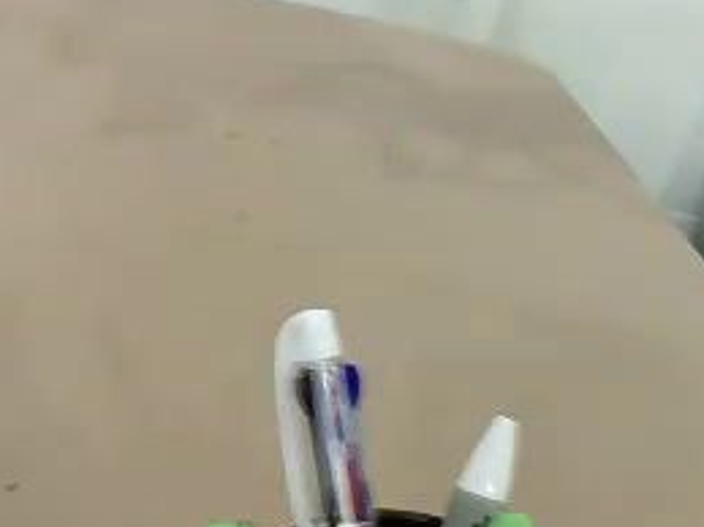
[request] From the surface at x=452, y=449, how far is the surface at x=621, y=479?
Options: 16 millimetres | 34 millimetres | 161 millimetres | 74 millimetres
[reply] 74 millimetres
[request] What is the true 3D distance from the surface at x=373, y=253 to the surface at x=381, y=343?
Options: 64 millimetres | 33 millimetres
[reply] 64 millimetres
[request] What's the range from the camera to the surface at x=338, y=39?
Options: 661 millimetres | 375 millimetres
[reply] 661 millimetres
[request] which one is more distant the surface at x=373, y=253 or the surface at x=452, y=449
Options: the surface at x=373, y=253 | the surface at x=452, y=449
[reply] the surface at x=373, y=253
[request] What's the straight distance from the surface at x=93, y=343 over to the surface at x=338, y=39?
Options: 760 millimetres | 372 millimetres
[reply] 372 millimetres
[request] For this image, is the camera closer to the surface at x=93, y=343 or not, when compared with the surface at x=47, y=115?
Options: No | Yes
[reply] Yes
